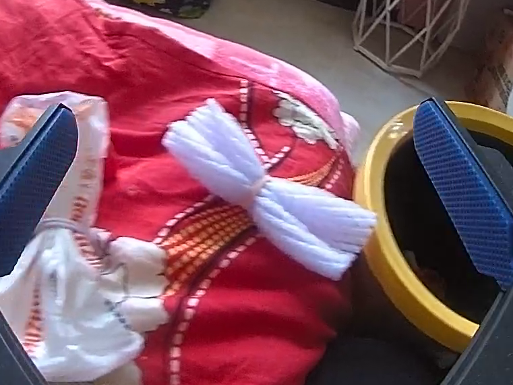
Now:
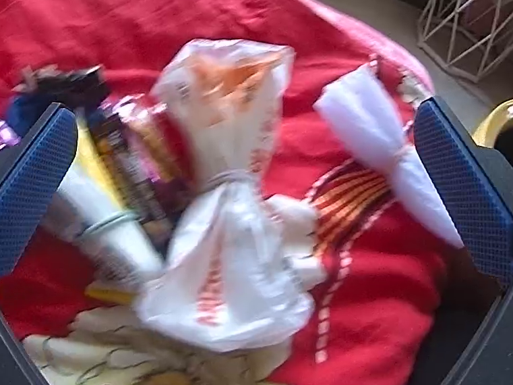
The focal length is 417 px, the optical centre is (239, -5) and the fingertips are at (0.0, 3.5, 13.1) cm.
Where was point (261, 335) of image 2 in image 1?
[61, 371]
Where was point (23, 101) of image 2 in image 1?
out of view
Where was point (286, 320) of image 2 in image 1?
[87, 358]
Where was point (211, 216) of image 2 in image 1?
[29, 261]
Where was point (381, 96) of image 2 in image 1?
[233, 129]
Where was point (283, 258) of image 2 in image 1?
[105, 300]
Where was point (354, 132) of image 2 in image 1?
[205, 169]
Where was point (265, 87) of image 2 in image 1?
[83, 136]
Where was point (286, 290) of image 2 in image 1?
[100, 331]
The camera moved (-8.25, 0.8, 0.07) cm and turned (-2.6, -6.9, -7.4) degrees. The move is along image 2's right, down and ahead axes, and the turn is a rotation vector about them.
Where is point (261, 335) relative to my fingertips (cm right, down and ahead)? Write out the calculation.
Match in image 1: (61, 371)
Lens distortion: too large to triangulate
Depth: about 11.5 cm
Right of the camera: about 0.8 cm
Down from the camera: about 12.5 cm
Offset = (right, down, depth) - fingertips = (0.8, 12.5, 11.5) - (0.0, 3.5, 13.1) = (0.8, 9.0, -1.6) cm
Between the fingers? no
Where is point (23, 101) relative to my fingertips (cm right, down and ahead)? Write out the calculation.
Match in image 1: out of view, so can't triangulate
Depth: about 21.1 cm
Right of the camera: about -12.5 cm
Down from the camera: about 6.1 cm
Offset = (right, down, depth) - fingertips = (-12.5, 6.1, 21.1) - (0.0, 3.5, 13.1) = (-12.5, 2.6, 8.0) cm
Between the fingers? no
